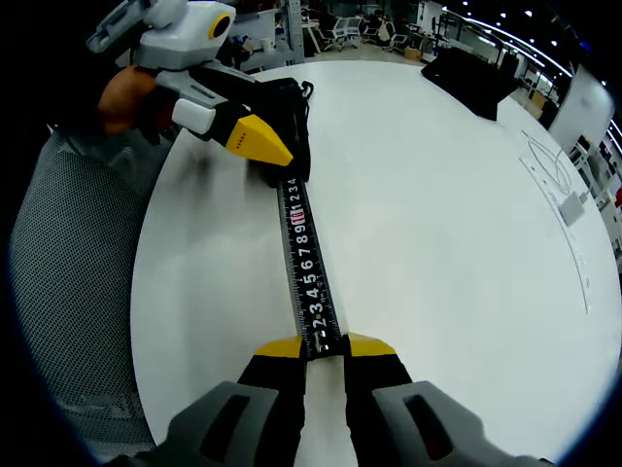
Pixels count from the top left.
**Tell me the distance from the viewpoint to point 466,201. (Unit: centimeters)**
17.2

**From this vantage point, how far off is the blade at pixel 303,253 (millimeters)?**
138

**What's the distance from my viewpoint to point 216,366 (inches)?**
4.6

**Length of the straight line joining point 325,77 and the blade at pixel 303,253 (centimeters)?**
39.3

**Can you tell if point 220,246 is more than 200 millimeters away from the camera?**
Nope.

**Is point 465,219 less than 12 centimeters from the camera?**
Nope.

